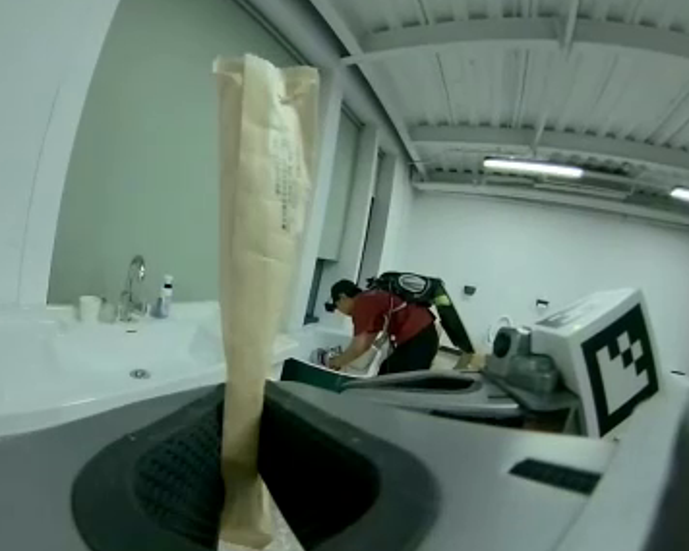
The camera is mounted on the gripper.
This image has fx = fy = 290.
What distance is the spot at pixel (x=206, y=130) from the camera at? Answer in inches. I'd say 46.5 inches.
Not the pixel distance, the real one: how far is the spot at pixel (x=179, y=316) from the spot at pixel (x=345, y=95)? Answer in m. Looks like 2.306 meters.
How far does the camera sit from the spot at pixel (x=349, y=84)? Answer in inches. The camera is 85.0 inches from the spot at pixel (x=349, y=84).
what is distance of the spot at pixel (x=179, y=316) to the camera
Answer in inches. Roughly 39.5 inches from the viewpoint.
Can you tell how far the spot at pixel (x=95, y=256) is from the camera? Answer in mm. Depth: 813 millimeters.
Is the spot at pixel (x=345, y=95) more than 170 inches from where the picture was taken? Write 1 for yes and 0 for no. 0
